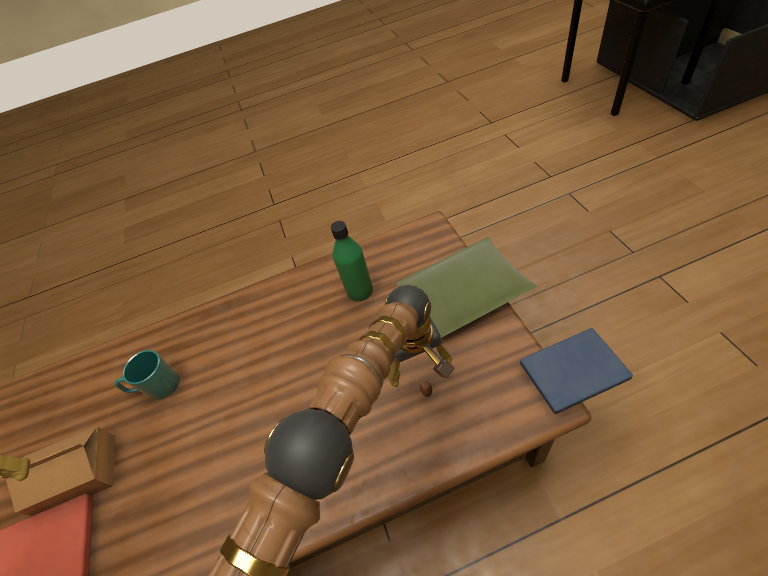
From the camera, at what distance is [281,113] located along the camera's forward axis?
266.7cm

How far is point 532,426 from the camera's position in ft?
2.818

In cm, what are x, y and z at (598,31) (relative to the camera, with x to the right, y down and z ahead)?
(131.6, -157.4, 265.6)

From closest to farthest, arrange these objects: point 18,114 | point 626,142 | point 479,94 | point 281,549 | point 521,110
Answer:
point 281,549 < point 626,142 < point 521,110 < point 479,94 < point 18,114

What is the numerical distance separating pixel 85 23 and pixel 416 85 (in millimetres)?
3580

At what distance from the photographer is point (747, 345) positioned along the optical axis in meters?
1.341

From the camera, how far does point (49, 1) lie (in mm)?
3882

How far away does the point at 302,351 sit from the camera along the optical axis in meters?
1.052

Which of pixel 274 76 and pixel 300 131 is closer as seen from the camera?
pixel 300 131

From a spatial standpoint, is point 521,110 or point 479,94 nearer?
point 521,110

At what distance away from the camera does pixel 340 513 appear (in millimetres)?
819

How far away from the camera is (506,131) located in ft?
7.200

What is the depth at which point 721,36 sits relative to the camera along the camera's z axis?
2304 millimetres

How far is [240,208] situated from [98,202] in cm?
89.8

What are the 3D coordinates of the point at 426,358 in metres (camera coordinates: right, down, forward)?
(0.097, 0.161, 0.987)

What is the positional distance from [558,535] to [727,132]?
6.234ft

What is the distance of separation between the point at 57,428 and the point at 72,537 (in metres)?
0.295

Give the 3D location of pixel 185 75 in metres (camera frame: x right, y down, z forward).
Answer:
(-1.486, -1.590, 3.239)

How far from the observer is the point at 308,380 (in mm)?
1002

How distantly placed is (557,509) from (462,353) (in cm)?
55.6

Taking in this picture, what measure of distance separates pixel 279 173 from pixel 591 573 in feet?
6.831

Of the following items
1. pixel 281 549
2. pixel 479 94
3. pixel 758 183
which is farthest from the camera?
pixel 479 94

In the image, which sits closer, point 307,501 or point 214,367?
point 307,501
